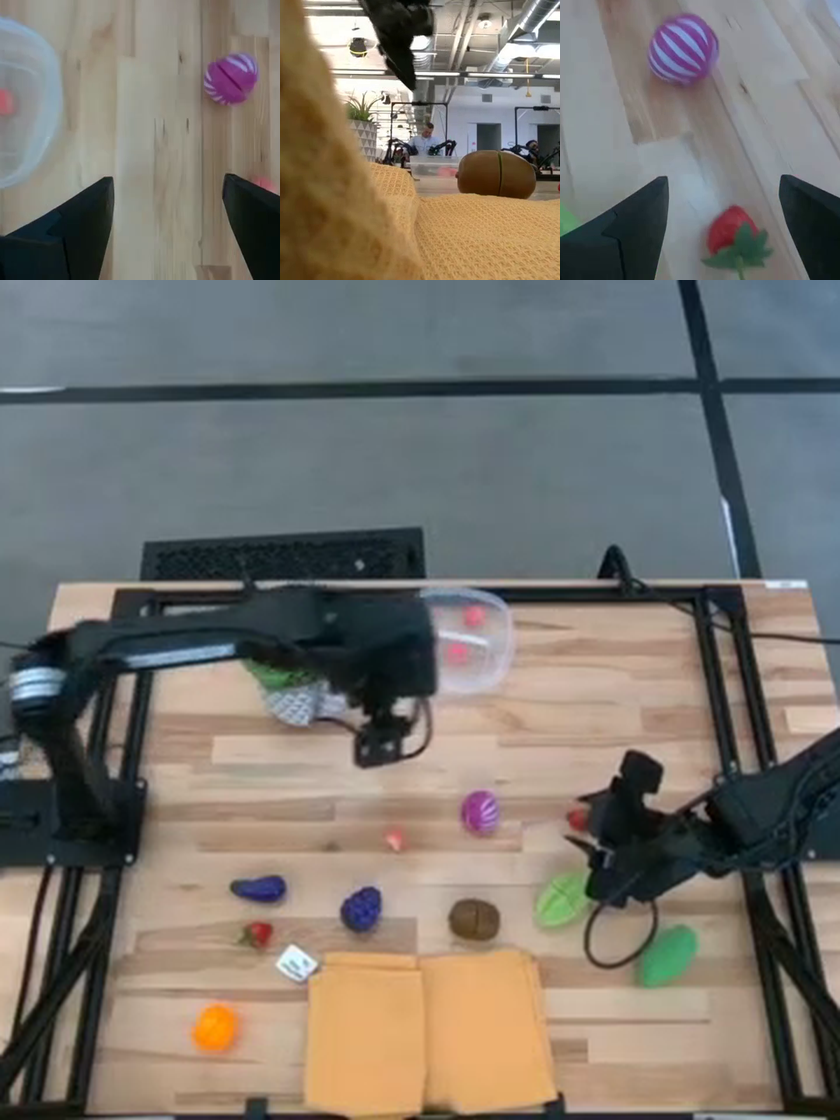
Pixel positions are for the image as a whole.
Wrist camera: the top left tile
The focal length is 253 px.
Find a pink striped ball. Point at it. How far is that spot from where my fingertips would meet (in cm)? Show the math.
Where the fingertips would meet: at (167, 186), depth ≈ 11.0 cm
Pink striped ball: at (230, 78), depth ≈ 24.7 cm
Ahead = object depth - fingertip depth = 24.7 - 11.0 = 13.7 cm
Right of the fingertips ≈ 7.5 cm
Down from the fingertips ≈ -8.2 cm
Total distance = sqrt(ahead^2 + right^2 + down^2) = sqrt(13.7^2 + 7.5^2 + (-8.2)^2) = 17.6 cm
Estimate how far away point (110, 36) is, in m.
0.298
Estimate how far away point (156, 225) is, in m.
0.281
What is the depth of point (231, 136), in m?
0.286
